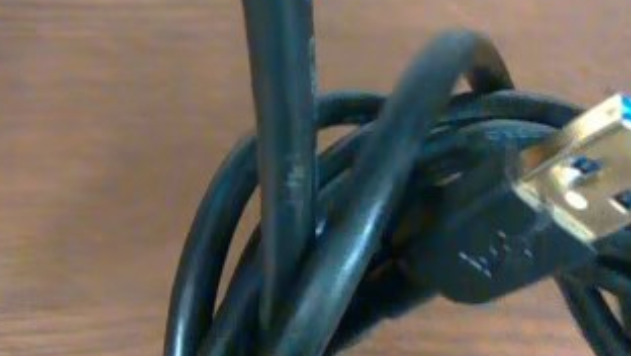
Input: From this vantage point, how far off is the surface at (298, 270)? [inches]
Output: Looks like 3.3 inches.
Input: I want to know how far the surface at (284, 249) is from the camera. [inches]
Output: It's roughly 3.2 inches from the lens.
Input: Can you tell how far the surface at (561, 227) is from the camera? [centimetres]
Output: The camera is 9.9 centimetres from the surface at (561, 227).
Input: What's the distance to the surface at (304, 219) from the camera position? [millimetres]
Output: 81 millimetres.
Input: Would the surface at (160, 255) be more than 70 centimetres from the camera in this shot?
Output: nope
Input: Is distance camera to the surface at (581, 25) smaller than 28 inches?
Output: yep
